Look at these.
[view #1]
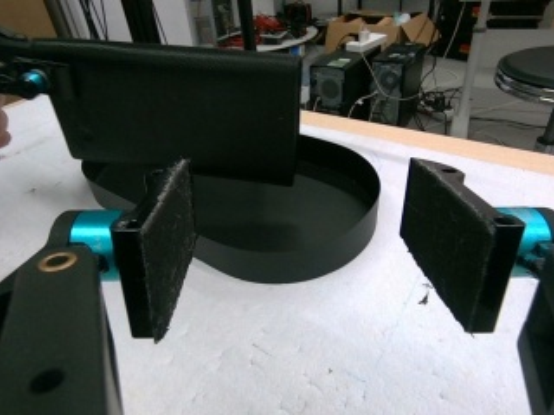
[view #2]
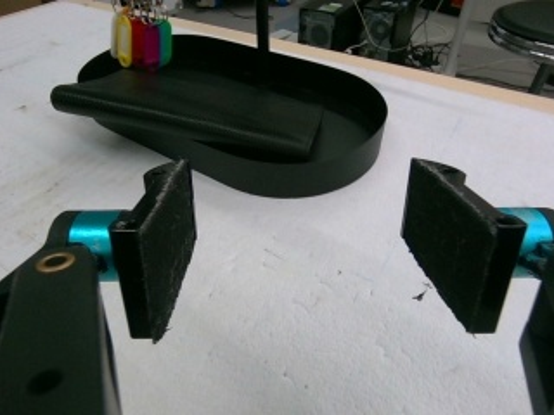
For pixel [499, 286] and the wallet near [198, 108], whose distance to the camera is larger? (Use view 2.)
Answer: wallet near [198, 108]
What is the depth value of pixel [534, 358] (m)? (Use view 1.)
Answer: 0.07
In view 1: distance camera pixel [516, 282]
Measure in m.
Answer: 0.24
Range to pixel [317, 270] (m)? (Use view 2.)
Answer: 0.21
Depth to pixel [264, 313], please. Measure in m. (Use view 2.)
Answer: 0.20
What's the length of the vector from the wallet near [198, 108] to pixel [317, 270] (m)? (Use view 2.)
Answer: 0.14
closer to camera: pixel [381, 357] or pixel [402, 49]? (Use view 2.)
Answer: pixel [381, 357]
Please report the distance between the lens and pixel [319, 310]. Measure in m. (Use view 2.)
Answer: 0.20
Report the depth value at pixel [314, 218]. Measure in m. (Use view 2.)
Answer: 0.25
